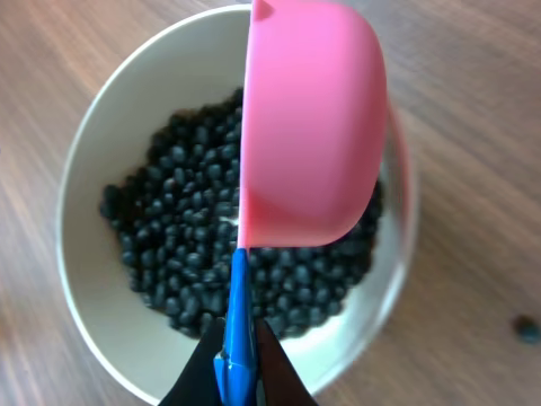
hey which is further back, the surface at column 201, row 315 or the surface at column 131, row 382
surface at column 201, row 315
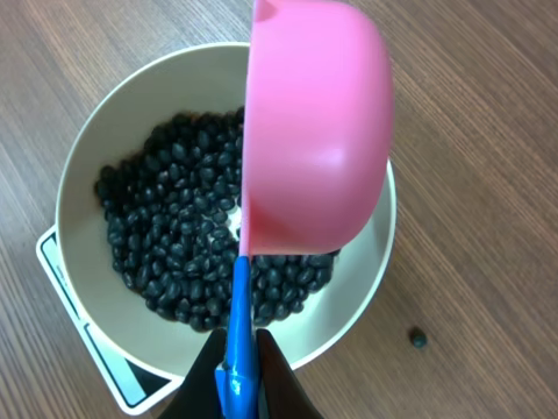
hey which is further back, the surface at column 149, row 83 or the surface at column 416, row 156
surface at column 416, row 156
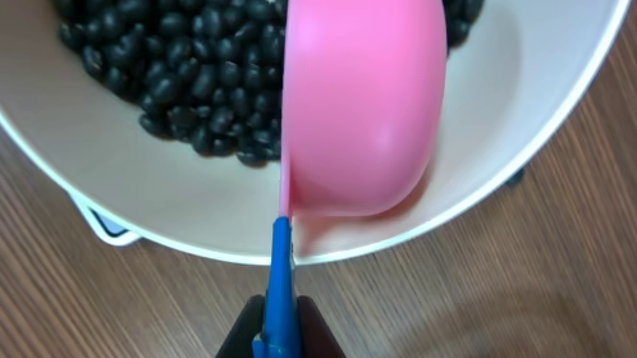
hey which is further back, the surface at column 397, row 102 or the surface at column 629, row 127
surface at column 629, row 127
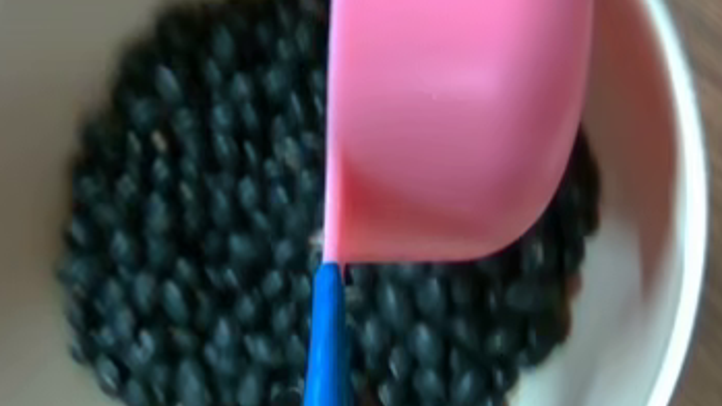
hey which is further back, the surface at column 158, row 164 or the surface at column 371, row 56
surface at column 158, row 164
